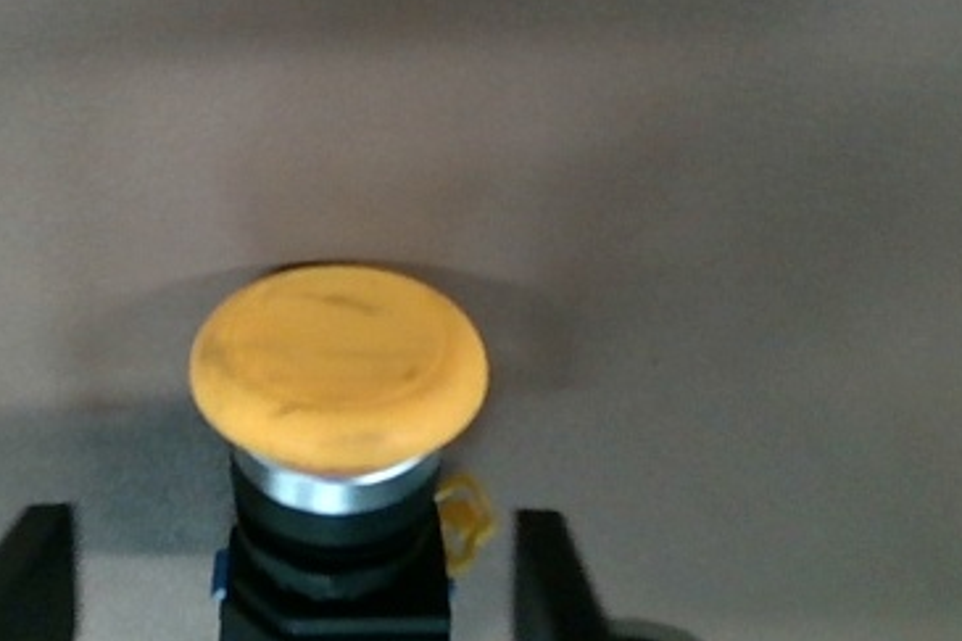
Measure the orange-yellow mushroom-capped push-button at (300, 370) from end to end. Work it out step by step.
Real size: about 3.6 cm
Edge pixels: (191, 370), (486, 370)
Size in pixels = 486 - 191 = 295 px
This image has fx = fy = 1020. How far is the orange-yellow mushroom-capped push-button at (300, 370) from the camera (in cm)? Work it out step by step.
Distance from the camera = focal length * real size / size in pixels = 1020 * 3.6 / 295 = 12.4 cm
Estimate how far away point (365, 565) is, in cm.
13.0
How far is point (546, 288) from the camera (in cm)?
15.0
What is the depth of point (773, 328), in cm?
15.4
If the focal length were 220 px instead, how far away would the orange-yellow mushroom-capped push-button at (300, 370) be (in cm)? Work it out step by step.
Distance from the camera = focal length * real size / size in pixels = 220 * 3.6 / 295 = 2.7 cm
